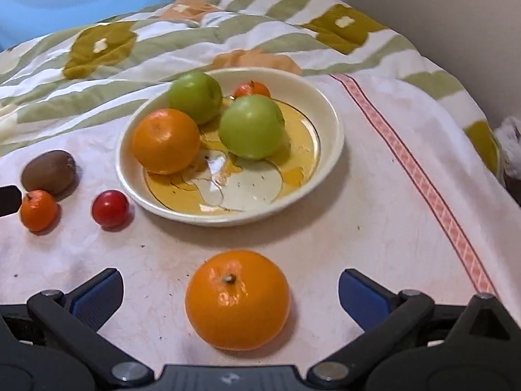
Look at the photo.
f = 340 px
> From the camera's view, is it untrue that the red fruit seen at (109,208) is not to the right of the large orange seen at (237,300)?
no
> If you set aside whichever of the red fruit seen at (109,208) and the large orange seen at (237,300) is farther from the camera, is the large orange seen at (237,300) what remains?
yes
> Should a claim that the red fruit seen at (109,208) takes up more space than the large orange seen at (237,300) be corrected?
yes
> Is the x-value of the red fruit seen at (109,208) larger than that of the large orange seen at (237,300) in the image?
no
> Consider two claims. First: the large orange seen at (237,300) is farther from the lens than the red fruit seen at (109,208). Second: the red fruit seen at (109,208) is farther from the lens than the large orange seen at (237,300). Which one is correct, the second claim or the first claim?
the second claim
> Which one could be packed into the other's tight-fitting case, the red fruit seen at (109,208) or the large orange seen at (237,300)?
the red fruit
